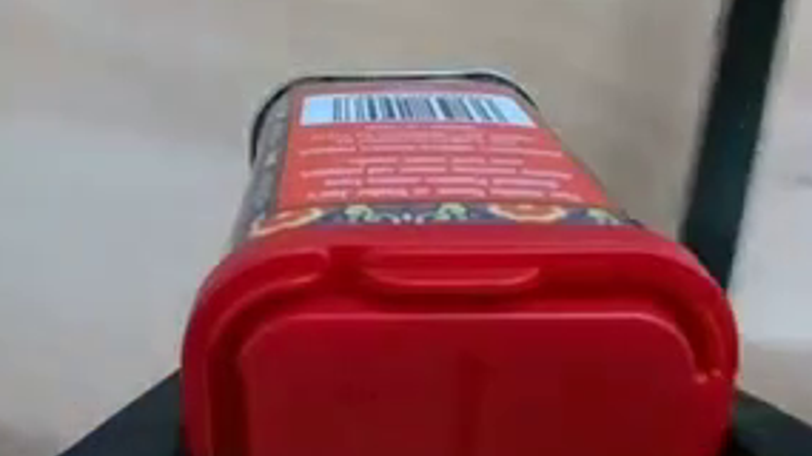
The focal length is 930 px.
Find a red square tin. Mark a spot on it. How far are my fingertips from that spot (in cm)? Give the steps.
Where the fingertips would meet: pixel (441, 391), depth ≈ 10.9 cm
Red square tin: pixel (448, 434), depth ≈ 7.4 cm
Forward = object depth - fingertip depth = 7.4 - 10.9 = -3.5 cm
Right of the fingertips ≈ -0.3 cm
Down from the fingertips ≈ -0.2 cm
Straight-line distance = √(forward² + right² + down²) = √((-3.5)² + (-0.3)² + (-0.2)²) = 3.5 cm
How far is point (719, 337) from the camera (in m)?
0.07
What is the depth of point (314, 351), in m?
0.07
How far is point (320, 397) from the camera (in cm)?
7.3
